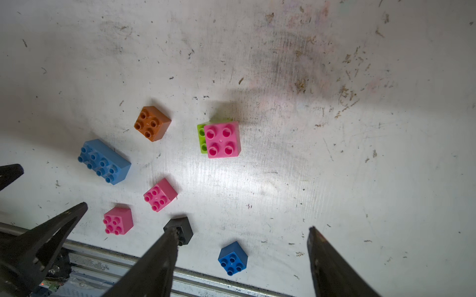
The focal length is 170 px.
Along the gripper's pointing direction, the orange brick seen at (152, 123) lies ahead of the fingertips by 13.8 cm.
The off-center distance of the small blue brick seen at (101, 160) from the gripper centerline is 19.9 cm to the left.
The side-to-side move that centers the gripper on the orange brick seen at (152, 123) is 11.6 cm to the left.
